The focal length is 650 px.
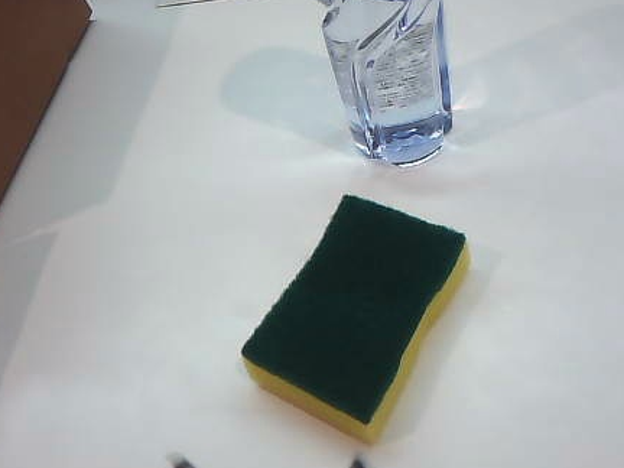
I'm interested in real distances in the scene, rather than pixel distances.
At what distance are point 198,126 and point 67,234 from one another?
109 mm

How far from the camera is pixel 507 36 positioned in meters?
0.424

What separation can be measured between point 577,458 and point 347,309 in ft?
0.379

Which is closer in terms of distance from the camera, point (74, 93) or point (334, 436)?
point (334, 436)

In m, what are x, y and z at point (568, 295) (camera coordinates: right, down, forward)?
(0.124, 0.030, 0.316)

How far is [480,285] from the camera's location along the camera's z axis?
1.081ft

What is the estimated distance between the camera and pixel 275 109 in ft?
1.431

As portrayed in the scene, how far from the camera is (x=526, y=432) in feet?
0.937

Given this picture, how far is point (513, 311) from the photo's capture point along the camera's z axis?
31.8 cm

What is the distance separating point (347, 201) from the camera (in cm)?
34.0

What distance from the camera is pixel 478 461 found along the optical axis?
0.932 feet

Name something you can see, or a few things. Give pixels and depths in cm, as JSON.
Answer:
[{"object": "yellow sponge", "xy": [358, 305], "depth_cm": 30.8}]

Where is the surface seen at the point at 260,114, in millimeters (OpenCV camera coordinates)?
(-34, -80, 437)

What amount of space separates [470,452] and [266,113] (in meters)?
0.250

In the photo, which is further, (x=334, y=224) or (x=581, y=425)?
(x=334, y=224)

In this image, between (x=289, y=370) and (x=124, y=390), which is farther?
(x=124, y=390)

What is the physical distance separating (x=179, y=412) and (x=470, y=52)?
283 mm

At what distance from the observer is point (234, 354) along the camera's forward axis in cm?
34.0
